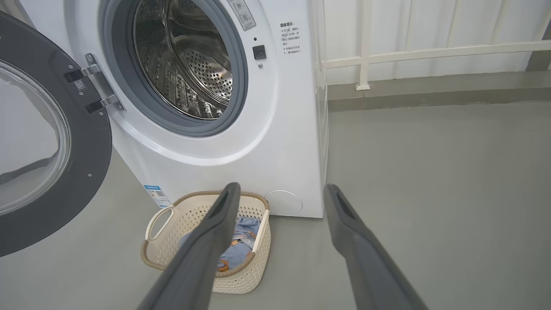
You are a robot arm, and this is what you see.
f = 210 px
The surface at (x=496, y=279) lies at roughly 15 inches from the camera.
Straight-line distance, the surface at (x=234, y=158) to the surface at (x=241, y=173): 2 inches.
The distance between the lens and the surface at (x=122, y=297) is 20 inches.
